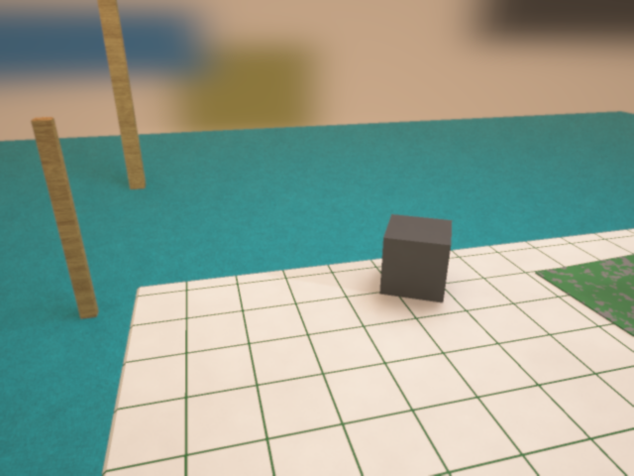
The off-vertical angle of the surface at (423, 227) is 90°.
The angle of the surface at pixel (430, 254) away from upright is 0°.
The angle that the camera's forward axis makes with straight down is 65°.
